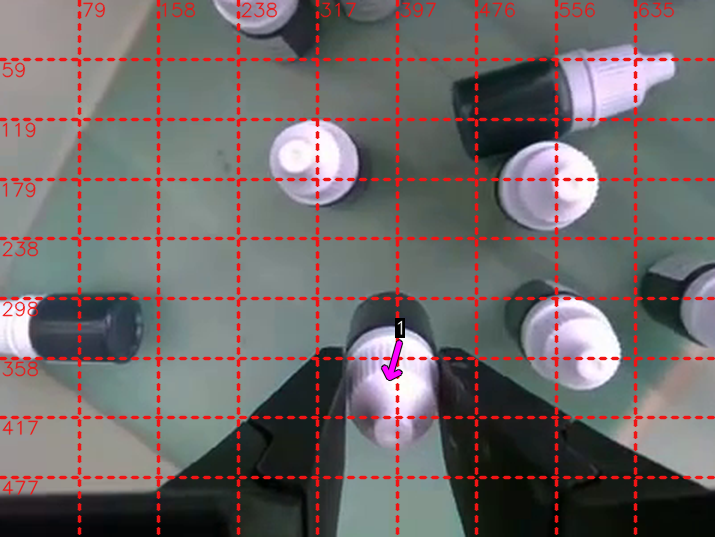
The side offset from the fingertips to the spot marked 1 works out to 0.1 inches left.
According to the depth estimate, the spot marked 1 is 3.9 inches from the camera.
